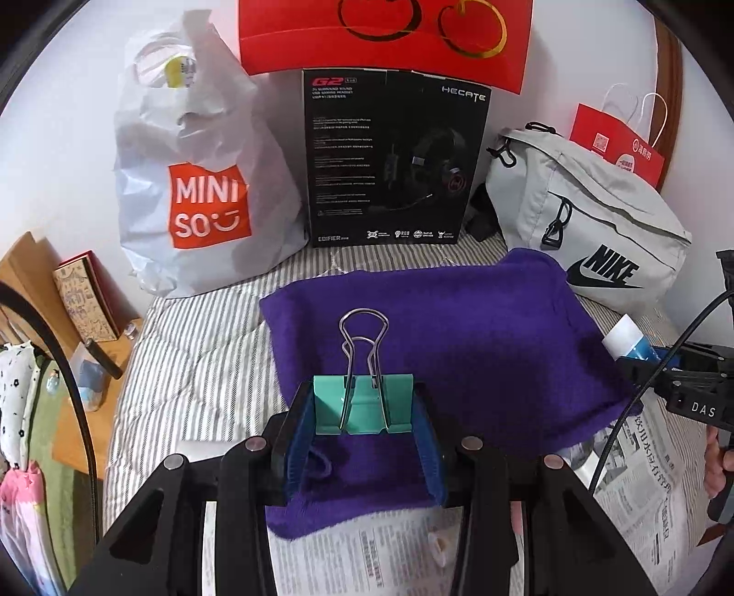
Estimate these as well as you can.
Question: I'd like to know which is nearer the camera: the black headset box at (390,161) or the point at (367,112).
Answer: the point at (367,112)

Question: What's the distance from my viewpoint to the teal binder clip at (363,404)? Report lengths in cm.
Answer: roughly 11.1 centimeters

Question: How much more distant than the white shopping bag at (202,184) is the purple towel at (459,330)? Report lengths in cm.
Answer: roughly 7.9 centimeters

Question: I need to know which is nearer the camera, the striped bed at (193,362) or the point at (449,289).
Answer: the striped bed at (193,362)

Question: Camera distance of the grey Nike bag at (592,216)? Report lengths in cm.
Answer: roughly 25.5 centimeters

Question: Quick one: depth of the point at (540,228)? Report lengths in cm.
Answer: roughly 29.4 centimeters

